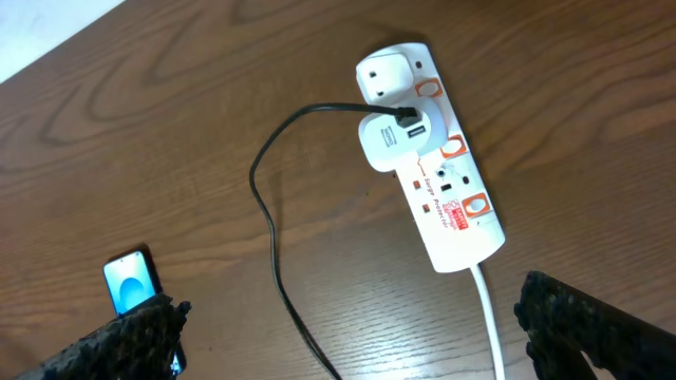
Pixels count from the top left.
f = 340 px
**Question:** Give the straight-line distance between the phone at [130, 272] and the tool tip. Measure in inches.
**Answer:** About 17 in

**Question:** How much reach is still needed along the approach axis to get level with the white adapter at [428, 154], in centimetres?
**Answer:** About 21 cm

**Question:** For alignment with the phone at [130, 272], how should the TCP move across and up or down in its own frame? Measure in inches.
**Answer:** 10 in left / 8 in down

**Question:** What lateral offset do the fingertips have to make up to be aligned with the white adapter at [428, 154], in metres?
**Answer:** 0.08 m right

